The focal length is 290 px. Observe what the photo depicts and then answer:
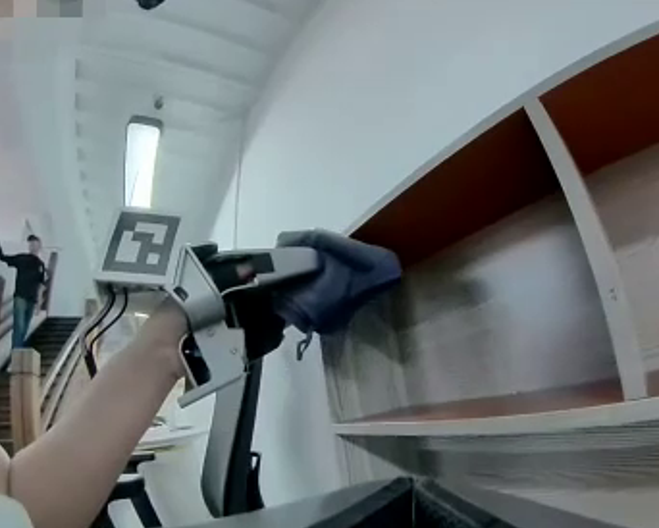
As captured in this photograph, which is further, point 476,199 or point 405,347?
point 405,347

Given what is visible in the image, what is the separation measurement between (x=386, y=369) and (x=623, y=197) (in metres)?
0.350

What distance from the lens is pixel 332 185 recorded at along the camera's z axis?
0.676m

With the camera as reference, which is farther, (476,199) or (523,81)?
(523,81)

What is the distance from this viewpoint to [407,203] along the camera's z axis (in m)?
0.284

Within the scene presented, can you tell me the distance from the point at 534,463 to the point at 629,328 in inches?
8.07

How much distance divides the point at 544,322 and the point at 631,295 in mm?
91

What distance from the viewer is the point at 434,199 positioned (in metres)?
0.278

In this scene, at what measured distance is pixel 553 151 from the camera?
149 millimetres

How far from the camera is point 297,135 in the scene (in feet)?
3.137

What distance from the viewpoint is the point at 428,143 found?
436 mm

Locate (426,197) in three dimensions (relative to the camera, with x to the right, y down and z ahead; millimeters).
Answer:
(90, -67, 276)

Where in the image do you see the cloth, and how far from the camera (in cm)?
(336, 272), 30.6 cm

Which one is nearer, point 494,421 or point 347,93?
point 494,421

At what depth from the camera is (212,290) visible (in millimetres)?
228

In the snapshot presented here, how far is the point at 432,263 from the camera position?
0.386m

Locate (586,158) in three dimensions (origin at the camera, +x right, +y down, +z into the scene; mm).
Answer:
(220, -113, 201)

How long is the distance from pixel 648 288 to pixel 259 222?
3.674 ft
